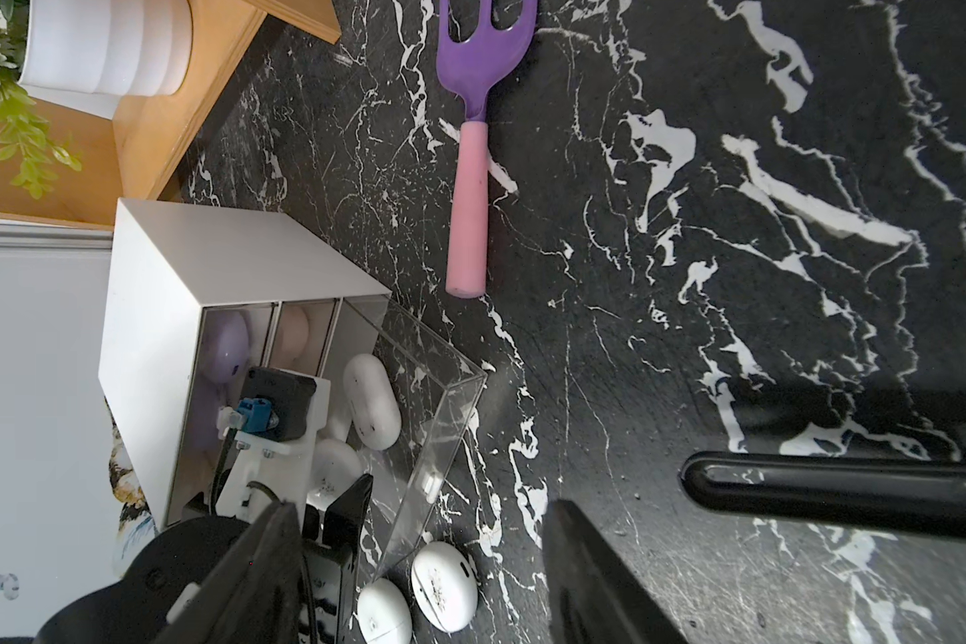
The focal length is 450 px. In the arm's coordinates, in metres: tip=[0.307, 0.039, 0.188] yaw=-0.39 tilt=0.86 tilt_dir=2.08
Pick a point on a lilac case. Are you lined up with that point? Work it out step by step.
Lilac case: pixel (227, 348)
Going straight down, the gripper lands at: (658, 386)
Offset right in the image ≈ -0.217 m
Offset up in the image ≈ 0.008 m
Image right, in the arm's axes = (cos(yaw), sin(yaw)) = (cos(-0.39), sin(-0.39)) = (0.925, -0.380)
Image up, in the arm's axes = (-sin(yaw), cos(yaw)) = (0.380, 0.925)
Move = offset right · image right + offset up · image up = -0.217 · (0.925, -0.380) + 0.008 · (0.380, 0.925) = (-0.198, 0.090) m
New position = tip + move = (0.307, 0.039) + (-0.198, 0.090) = (0.109, 0.129) m
Length of the move = √((-0.198)² + 0.090²) = 0.217 m
Lined up (within 0.02 m)? 0.217 ≥ 0.02, so no
